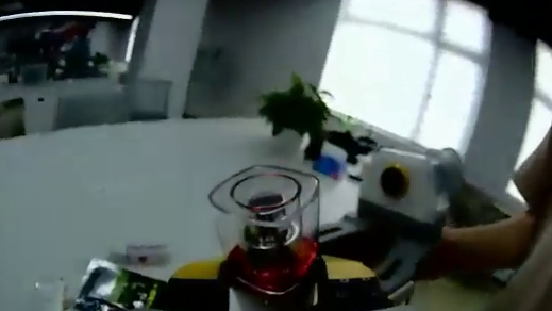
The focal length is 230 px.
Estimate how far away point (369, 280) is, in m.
0.074
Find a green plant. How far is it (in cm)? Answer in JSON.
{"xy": [299, 110], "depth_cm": 98.3}
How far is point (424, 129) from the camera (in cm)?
177.2
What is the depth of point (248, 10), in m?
2.606
